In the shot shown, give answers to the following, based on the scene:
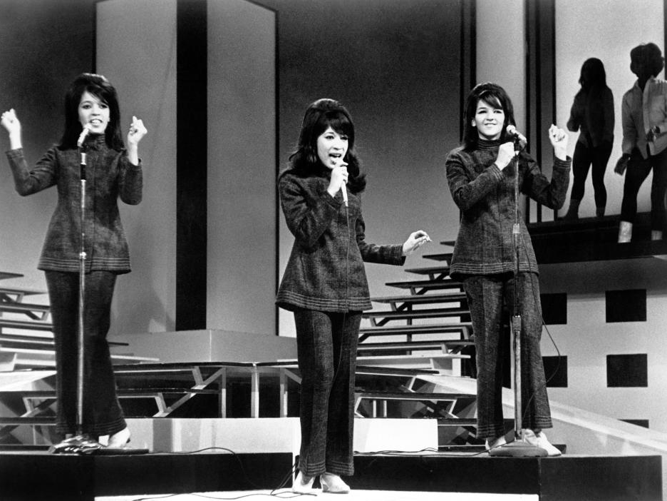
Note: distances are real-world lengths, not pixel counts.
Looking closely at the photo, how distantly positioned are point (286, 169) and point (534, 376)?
1.09 m

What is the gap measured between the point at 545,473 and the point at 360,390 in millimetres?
3042

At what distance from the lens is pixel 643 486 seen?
5.87 meters

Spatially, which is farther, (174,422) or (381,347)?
(381,347)

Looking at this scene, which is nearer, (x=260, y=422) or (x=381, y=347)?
(x=260, y=422)

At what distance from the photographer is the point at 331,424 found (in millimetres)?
5383

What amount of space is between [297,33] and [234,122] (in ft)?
4.46

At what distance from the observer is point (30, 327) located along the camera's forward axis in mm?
10230

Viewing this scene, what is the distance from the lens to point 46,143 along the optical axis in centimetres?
963

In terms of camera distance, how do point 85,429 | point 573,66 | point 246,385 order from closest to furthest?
point 85,429
point 246,385
point 573,66

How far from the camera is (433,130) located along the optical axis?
1345cm

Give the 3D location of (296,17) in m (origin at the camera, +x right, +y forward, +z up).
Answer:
(-0.28, 13.98, 1.79)

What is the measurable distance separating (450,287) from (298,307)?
7645 millimetres

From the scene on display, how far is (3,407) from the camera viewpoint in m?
9.14

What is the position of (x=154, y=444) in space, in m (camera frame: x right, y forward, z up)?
(-0.71, 7.21, -0.77)

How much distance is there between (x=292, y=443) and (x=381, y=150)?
23.3 feet

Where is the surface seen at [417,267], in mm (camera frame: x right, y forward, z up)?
(626, 13507, -129)

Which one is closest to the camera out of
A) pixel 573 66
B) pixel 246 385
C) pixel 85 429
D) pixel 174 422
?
pixel 85 429

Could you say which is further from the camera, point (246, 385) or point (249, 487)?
point (246, 385)

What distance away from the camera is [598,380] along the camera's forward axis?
11685 mm

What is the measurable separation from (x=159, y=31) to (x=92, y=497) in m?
7.41

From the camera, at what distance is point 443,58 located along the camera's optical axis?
1333 cm

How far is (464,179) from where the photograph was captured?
612 cm
